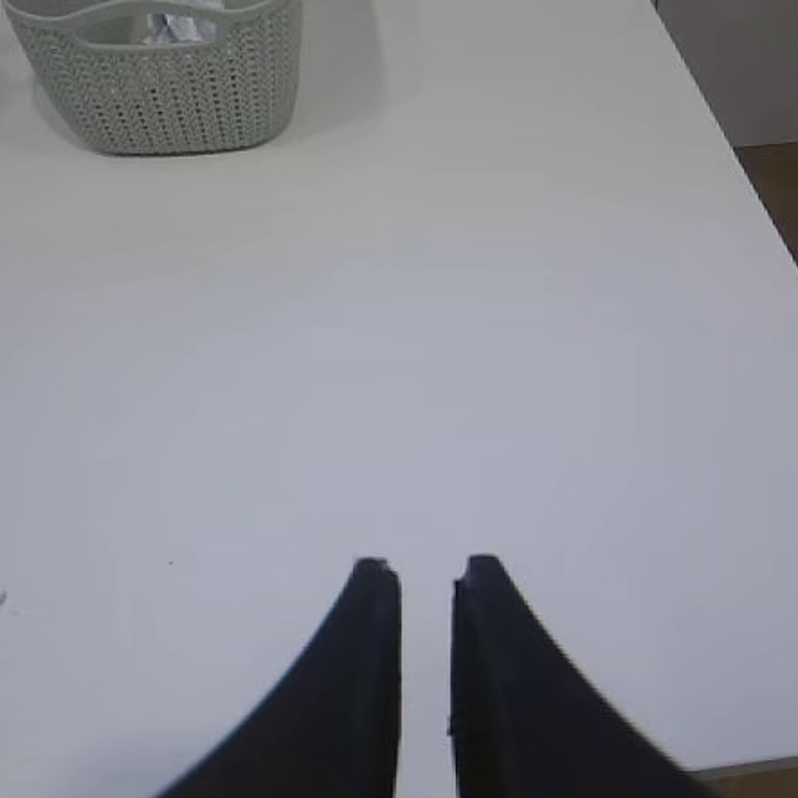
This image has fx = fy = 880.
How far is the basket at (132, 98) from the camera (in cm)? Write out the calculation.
Actual size ≈ 13.3 cm
Edges: (38, 77), (296, 77)
Size in the image = 296 - 38 = 258 px
Distance from the camera = focal length · actual size / size in the image = 880 · 13.3 / 258 = 45.4 cm
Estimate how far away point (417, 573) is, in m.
0.358
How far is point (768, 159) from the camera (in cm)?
157.0
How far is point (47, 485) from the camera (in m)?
0.378
